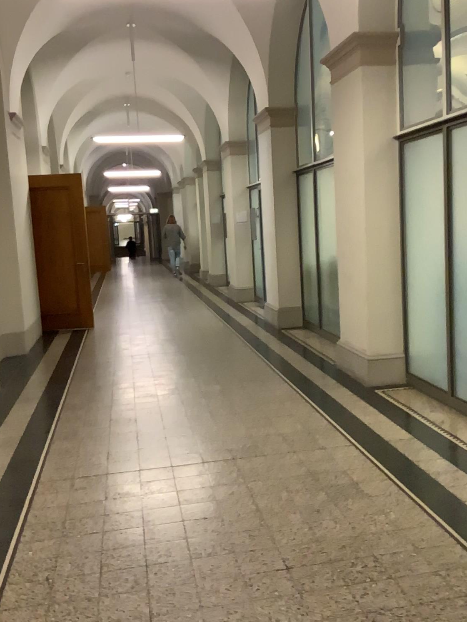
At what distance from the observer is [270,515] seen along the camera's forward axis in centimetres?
344

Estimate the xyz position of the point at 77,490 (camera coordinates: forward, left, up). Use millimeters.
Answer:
(3862, 893, -1028)

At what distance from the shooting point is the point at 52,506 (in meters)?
3.68

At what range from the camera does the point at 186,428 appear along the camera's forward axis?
16.0 feet

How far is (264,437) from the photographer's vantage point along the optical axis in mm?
4632

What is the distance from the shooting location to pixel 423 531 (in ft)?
10.4

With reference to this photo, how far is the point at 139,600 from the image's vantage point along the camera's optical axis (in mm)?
2741

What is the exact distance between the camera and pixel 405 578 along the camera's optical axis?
2777mm

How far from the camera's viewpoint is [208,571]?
2.92m

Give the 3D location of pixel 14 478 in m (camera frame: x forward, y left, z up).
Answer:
(4.10, 1.32, -1.01)

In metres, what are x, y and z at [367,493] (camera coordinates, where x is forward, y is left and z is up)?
(3.63, -0.73, -0.99)

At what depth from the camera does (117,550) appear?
3.16 metres
